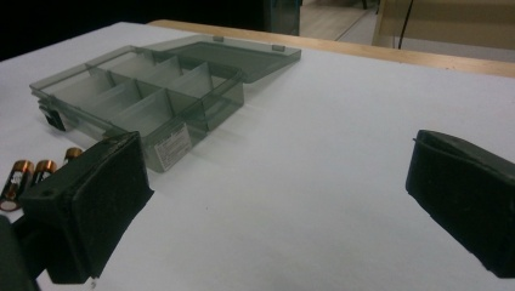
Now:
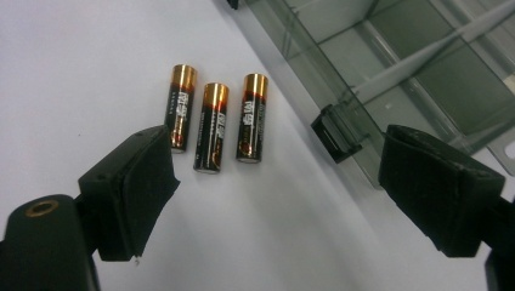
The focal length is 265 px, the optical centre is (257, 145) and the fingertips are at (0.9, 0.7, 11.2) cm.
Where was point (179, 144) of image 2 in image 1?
[12, 197]
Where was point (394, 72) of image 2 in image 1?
[133, 108]
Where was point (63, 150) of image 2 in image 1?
out of view
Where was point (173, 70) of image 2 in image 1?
[14, 163]
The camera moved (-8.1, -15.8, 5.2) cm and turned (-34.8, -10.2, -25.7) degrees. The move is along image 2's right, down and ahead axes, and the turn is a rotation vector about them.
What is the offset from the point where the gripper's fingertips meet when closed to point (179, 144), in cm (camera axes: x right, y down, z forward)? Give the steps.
Same point in image 1: (12, 197)
Lens distortion: small
Without the rotation = (12, 197) rotated by (34.8, 10.2, 25.7) degrees = (90, -74)
Shift in y = -74 - 144 = -218 px
Pixels from centre = -74 - 145 = -219 px
Depth = (focal length · move down - pixels from centre · move ahead) / shift = (265 · (-15.8) - (-219) · 5.2) / (-218) = (-4187 - (-1138.8)) / (-218) = -3048.2 / (-218) = 14.0 cm
Right of the camera = (x - centre x) · depth / focal length = (179 - 257) · 14.0 / 265 = -4.1 cm
Down from the camera = (y - centre y) · depth / focal length = (144 - 145) · 14.0 / 265 = -0.1 cm
Offset = (right, down, depth) - fingertips = (-4.1, -0.1, 14.0) - (0.9, 0.7, 11.2) = (-5.0, -0.8, 2.8) cm
Between the fingers? no
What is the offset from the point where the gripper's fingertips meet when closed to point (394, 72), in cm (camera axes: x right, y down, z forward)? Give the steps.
Same point in image 1: (133, 108)
Lens distortion: small
Without the rotation = (133, 108) rotated by (34.8, 10.2, 25.7) degrees = (230, -150)
Shift in y = -150 - 72 = -222 px
Pixels from centre = -150 - 145 = -295 px
Depth = (focal length · move down - pixels from centre · move ahead) / shift = (265 · (-15.8) - (-295) · 5.2) / (-222) = (-4187 - (-1534)) / (-222) = -2653 / (-222) = 12.0 cm
Right of the camera = (x - centre x) · depth / focal length = (394 - 257) · 12.0 / 265 = 6.2 cm
Down from the camera = (y - centre y) · depth / focal length = (72 - 145) · 12.0 / 265 = -3.3 cm
Offset = (right, down, depth) - fingertips = (6.2, -3.3, 12.0) - (0.9, 0.7, 11.2) = (5.3, -4.0, 0.8) cm
Between the fingers? no
